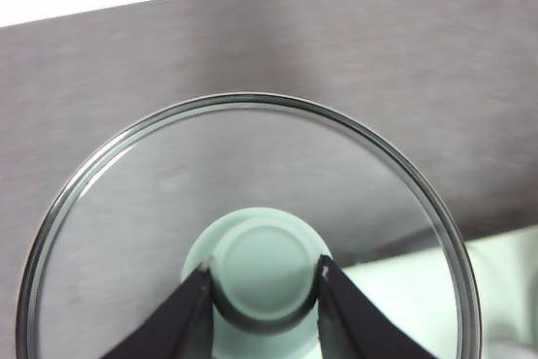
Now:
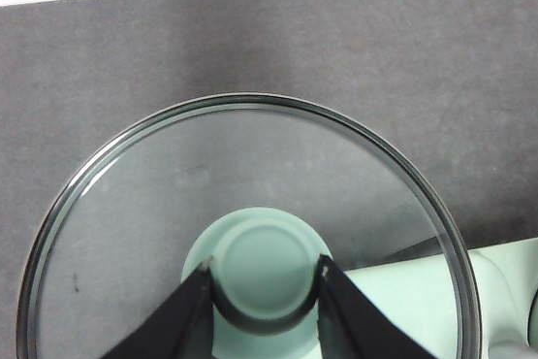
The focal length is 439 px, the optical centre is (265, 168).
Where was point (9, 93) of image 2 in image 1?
[2, 113]
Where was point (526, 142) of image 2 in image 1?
[520, 129]
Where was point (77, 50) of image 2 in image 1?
[65, 67]
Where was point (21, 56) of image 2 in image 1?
[13, 77]
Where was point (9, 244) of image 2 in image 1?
[6, 259]
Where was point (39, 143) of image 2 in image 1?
[32, 159]
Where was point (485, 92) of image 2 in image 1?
[474, 81]
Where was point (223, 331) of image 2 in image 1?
moved
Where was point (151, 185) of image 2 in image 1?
[139, 195]
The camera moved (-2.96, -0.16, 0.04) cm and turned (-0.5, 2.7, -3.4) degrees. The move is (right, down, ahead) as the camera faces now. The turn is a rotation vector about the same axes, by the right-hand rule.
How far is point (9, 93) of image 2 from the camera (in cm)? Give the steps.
Match in image 1: (2, 113)
Lens distortion: small
Corrected for the turn = (2, 113) rotated by (0.5, -2.7, 3.4) degrees = (-23, 91)
Disparity in x = -23 − 9 = -32 px
Pixels from centre = -23 − 265 = -288 px
Depth = (focal length × move right − pixels from centre × move ahead) ÷ disparity = (439 × (-2.96) − (-288) × 0.04) ÷ (-32) = (-1299.44 − (-11.52)) ÷ (-32) = -1287.92 ÷ (-32) = 40.2 cm
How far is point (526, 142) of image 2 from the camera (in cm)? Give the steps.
Match in image 1: (520, 129)
Lens distortion: small
Corrected for the turn = (520, 129) rotated by (0.5, -2.7, 3.4) degrees = (495, 140)
Disparity in x = 495 − 526 = -31 px
Pixels from centre = 495 − 265 = 230 px
Depth = (focal length × move right − pixels from centre × move ahead) ÷ disparity = (439 × (-2.96) − 230 × 0.04) ÷ (-31) = (-1299.44 − 9.2) ÷ (-31) = -1308.64 ÷ (-31) = 42.2 cm
